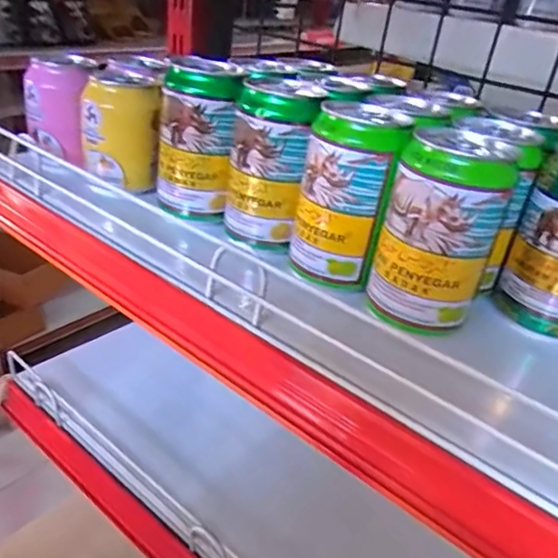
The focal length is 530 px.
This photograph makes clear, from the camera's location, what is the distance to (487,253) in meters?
0.30

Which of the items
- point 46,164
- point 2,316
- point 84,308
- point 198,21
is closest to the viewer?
point 46,164

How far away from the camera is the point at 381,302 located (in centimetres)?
32.5

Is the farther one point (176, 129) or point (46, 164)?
point (46, 164)

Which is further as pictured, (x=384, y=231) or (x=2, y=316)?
(x=2, y=316)

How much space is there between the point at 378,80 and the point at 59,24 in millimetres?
1116

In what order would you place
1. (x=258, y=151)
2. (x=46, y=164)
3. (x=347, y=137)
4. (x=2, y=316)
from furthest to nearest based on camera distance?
(x=2, y=316)
(x=46, y=164)
(x=258, y=151)
(x=347, y=137)

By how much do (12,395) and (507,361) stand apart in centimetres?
51.0

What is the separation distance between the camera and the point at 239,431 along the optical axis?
23.70 inches

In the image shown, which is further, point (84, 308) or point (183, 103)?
point (84, 308)

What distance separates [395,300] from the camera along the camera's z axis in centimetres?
31.6

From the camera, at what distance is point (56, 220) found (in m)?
0.43

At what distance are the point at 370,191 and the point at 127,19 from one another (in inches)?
59.14

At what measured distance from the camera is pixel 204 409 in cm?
61.3

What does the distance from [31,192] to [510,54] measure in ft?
1.37

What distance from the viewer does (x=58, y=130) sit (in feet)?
1.50

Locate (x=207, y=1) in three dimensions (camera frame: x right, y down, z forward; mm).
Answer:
(-77, -302, 582)

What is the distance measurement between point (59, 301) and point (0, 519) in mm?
598

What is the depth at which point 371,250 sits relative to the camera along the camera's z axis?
33.9 centimetres

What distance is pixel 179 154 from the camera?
1.282 ft

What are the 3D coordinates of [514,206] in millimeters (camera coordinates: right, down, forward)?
(151, -46, 343)

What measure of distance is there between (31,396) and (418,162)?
1.634 ft

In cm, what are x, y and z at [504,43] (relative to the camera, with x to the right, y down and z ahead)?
(19.2, -20.1, 45.6)
